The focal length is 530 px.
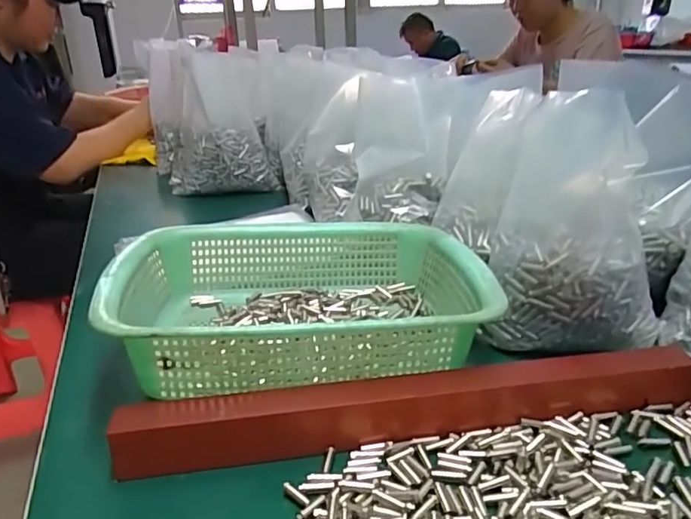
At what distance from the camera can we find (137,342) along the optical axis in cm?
34.9

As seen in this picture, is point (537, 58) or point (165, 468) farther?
point (537, 58)

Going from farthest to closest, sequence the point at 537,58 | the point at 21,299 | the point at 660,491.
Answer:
the point at 537,58 → the point at 21,299 → the point at 660,491

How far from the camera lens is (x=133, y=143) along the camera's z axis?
47.78 inches

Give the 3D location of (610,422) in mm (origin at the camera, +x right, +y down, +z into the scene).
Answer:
(183, 113, 366)

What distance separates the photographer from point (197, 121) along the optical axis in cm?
101.0

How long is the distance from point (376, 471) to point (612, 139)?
296mm

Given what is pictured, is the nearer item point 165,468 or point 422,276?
point 165,468

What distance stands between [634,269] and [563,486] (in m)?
0.193

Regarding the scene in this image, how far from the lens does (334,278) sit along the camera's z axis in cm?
56.1

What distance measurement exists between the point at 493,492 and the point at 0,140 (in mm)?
1117

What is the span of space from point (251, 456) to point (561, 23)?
1.497m

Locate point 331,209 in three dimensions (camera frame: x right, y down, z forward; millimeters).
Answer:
(-19, -69, 732)

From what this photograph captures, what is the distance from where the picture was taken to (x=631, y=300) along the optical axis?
0.422m

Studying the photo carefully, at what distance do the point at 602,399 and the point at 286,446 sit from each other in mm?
223

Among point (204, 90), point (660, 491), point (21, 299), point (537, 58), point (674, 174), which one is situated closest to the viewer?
point (660, 491)

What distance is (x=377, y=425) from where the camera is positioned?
14.38 inches

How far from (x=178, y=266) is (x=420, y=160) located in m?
0.280

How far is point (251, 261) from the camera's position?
0.545m

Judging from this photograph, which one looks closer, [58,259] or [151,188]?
[151,188]

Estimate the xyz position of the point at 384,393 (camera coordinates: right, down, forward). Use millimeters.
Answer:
(26, 88, 349)

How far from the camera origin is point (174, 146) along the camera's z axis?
1.042 meters

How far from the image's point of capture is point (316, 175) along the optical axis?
73.9 cm
